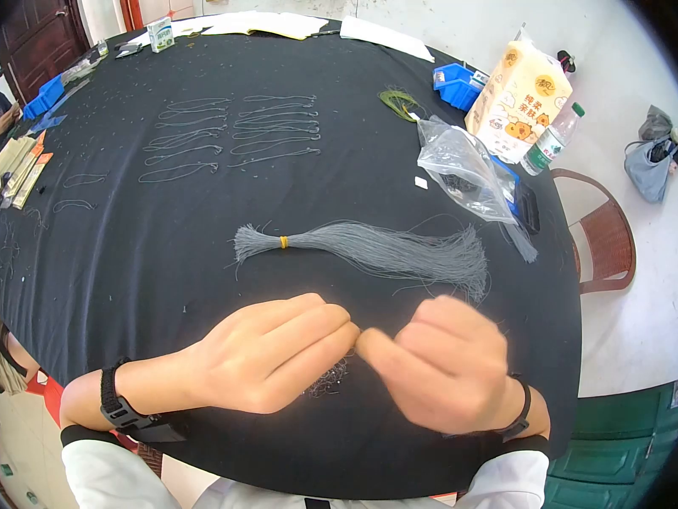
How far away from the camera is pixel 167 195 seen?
27.9 centimetres

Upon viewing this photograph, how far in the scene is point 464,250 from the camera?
33.4 cm

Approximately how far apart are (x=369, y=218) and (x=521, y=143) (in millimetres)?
393

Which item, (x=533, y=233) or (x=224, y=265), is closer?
(x=224, y=265)

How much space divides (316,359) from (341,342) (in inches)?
0.69

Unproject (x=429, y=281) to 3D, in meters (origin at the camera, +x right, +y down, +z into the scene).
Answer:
(0.113, 0.033, 0.309)

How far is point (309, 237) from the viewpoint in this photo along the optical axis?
0.957 feet

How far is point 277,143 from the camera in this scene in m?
0.344

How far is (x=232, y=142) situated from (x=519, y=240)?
480 mm

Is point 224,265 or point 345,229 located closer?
point 224,265

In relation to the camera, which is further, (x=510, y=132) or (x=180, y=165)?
(x=510, y=132)

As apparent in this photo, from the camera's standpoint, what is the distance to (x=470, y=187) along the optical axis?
1.268ft

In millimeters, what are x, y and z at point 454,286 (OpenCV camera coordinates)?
(149, 39, 311)

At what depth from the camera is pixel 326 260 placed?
290mm

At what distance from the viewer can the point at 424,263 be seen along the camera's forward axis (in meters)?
0.315

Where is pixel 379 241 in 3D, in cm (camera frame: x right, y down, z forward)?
(4.9, -1.6, 31.2)

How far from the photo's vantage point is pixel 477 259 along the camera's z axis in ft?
1.080

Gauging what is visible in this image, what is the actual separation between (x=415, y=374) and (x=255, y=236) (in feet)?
0.739

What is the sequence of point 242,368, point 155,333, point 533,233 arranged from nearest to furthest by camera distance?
point 242,368, point 155,333, point 533,233

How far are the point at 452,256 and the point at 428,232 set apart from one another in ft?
0.150

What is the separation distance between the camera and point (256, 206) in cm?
30.1

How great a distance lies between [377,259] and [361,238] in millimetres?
30

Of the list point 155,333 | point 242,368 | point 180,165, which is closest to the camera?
point 242,368
